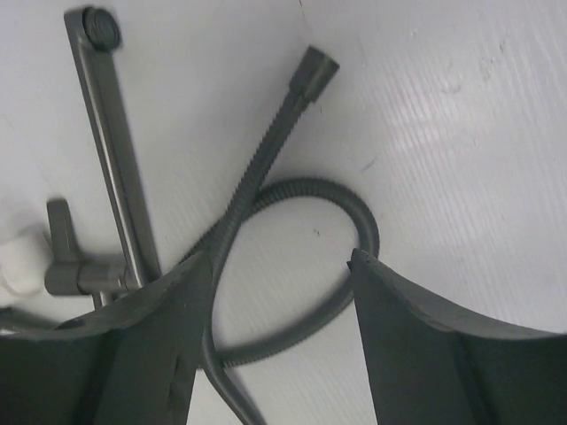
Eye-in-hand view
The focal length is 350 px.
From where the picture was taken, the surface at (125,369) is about 6.8 cm away.
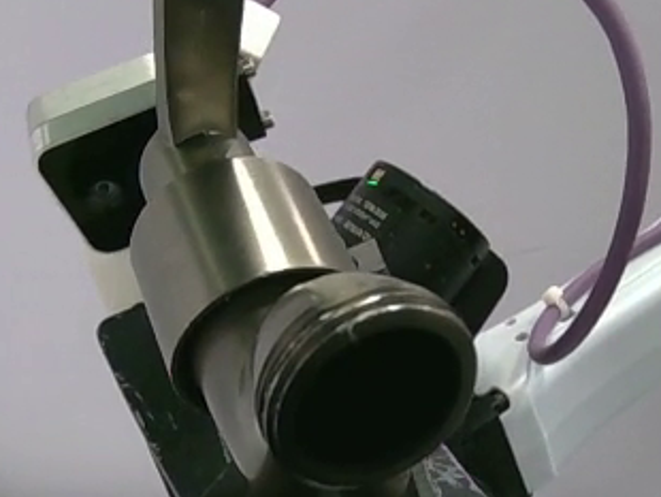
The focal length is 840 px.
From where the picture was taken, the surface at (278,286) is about 11.3 cm away.
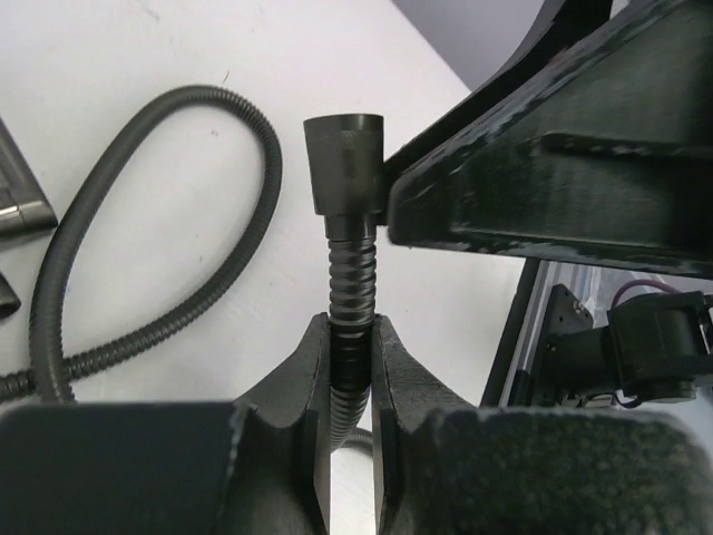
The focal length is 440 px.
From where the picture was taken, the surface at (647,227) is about 9.2 cm away.
